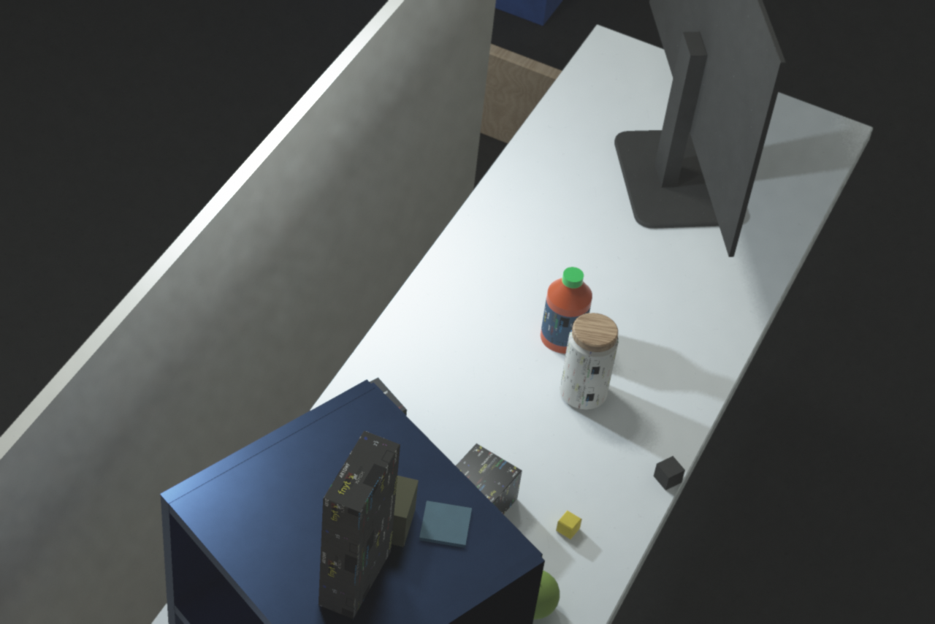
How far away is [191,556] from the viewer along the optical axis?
6.880 feet

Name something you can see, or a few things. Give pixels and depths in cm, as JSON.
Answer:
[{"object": "jar", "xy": [589, 361], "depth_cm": 257.9}, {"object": "monitor", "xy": [717, 114], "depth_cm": 274.3}]

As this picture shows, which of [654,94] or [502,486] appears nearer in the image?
[502,486]

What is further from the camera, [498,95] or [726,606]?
[498,95]

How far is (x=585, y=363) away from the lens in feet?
8.479

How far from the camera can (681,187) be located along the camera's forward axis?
9.774 ft

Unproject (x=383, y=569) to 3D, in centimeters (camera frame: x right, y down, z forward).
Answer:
(-8.8, 27.0, 196.5)

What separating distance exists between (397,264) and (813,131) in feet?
2.602

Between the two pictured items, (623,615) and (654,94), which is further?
(623,615)

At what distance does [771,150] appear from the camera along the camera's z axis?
3.072 m

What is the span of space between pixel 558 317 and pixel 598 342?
0.427 feet

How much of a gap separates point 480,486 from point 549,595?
18.1 centimetres

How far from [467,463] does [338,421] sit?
0.435 meters

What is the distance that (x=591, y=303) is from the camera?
2.691m

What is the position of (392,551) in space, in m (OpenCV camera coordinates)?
(-0.079, 0.253, 1.981)

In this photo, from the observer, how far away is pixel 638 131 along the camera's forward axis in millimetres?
3062

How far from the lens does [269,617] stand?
191.3 centimetres

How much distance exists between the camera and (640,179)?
9.789 ft
